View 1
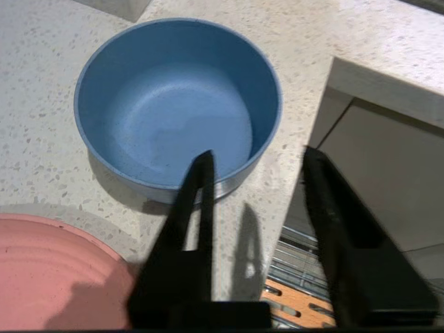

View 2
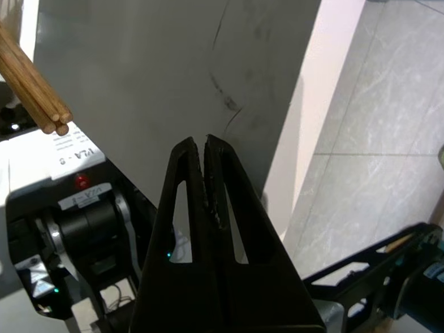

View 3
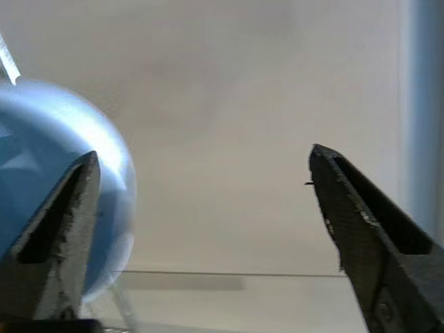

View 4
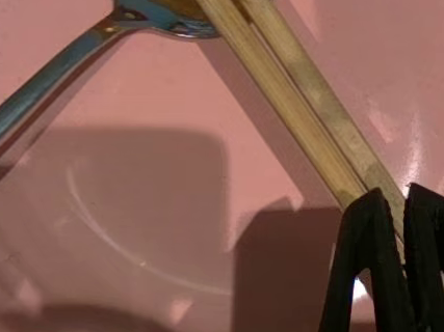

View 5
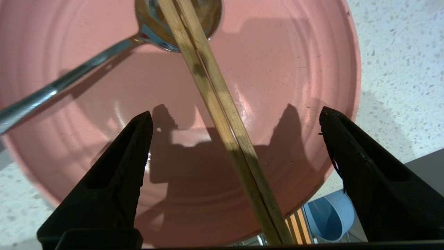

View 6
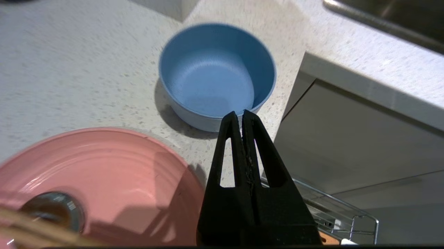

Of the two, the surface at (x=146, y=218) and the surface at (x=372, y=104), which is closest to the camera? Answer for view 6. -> The surface at (x=146, y=218).
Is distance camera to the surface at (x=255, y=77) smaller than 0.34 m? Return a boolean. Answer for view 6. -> True
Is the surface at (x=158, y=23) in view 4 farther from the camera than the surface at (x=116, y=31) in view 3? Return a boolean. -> False
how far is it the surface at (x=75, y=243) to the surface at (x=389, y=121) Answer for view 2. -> ~1.347 m.
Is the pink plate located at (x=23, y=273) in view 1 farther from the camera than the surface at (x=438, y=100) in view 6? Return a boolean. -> False
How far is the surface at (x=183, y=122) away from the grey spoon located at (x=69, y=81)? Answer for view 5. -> ~0.074 m.
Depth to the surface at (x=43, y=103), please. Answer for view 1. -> ~0.246 m.
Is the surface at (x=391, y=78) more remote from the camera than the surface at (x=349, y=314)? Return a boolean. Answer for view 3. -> False
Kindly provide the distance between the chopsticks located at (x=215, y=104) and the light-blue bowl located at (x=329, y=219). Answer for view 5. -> ~0.447 m.
